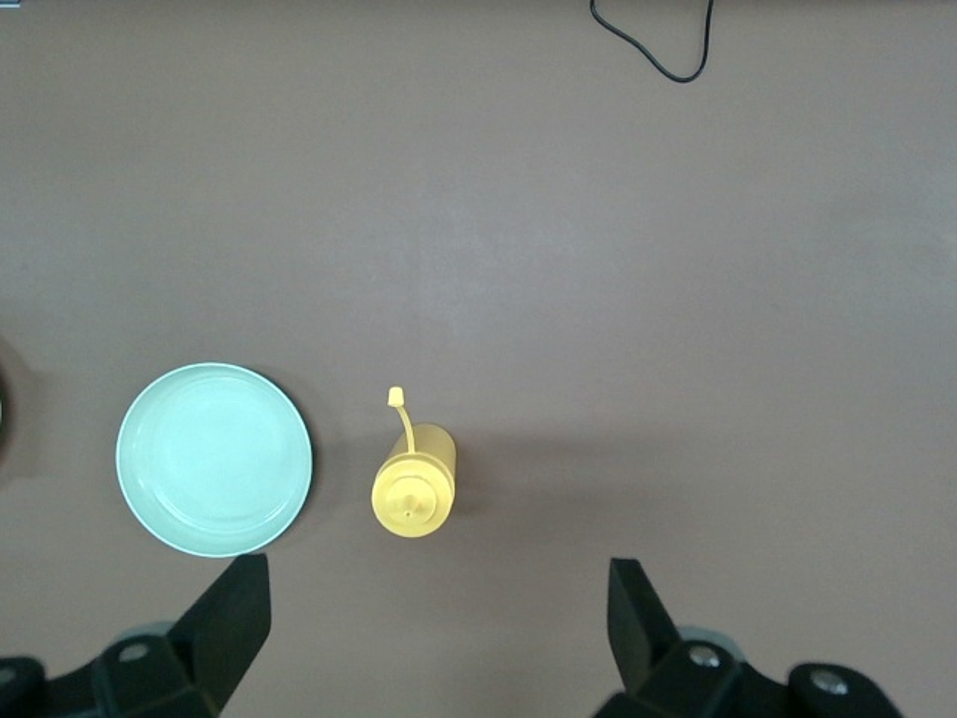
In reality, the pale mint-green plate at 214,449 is 20 centimetres wide.
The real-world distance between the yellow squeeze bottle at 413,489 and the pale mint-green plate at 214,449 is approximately 28 centimetres.
